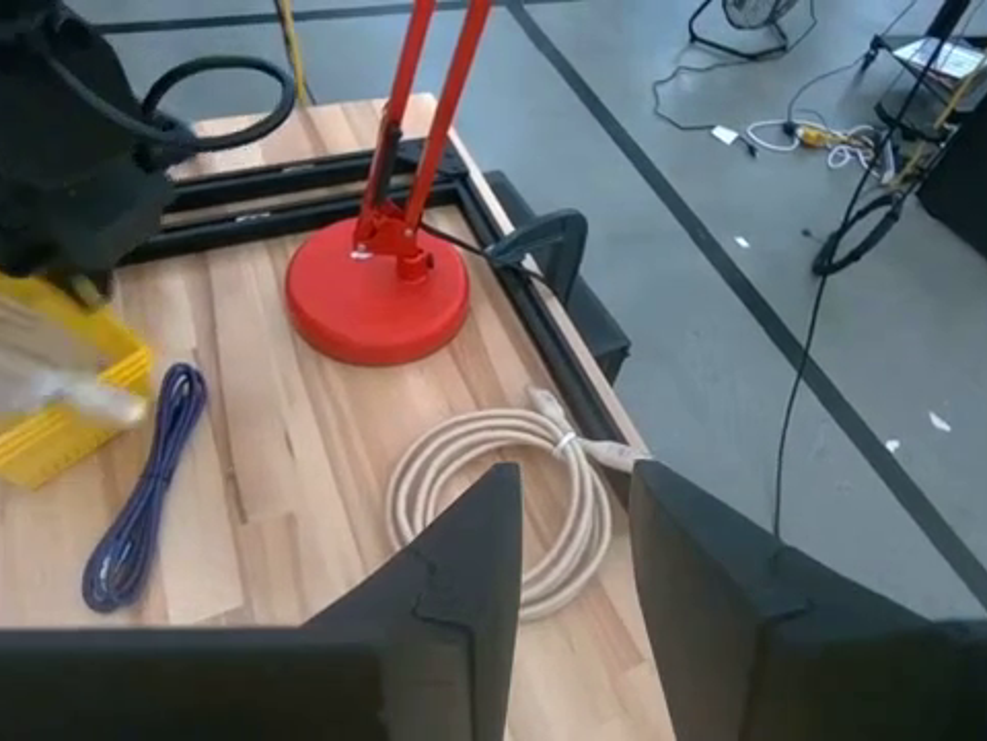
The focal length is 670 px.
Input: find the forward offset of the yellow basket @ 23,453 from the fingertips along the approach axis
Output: Approximately 0.257m.
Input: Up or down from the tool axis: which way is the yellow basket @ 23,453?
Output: Down.
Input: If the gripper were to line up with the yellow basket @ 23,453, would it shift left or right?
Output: Left.
